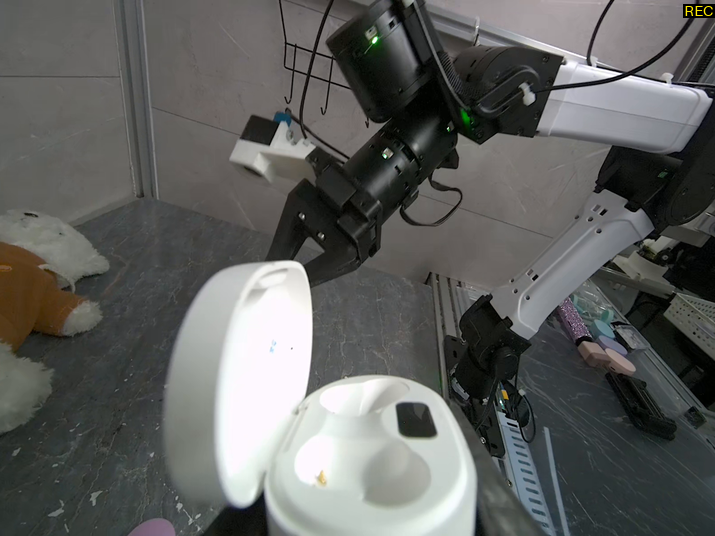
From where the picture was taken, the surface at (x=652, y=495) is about 417 millimeters away.
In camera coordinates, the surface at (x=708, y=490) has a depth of 443 millimeters.
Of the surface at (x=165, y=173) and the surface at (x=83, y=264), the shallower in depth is the surface at (x=83, y=264).
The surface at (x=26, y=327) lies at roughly 373 millimeters from the camera.
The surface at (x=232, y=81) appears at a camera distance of 625 millimeters.
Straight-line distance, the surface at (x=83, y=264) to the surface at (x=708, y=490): 999 millimeters.
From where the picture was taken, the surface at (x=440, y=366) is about 521 millimeters away.
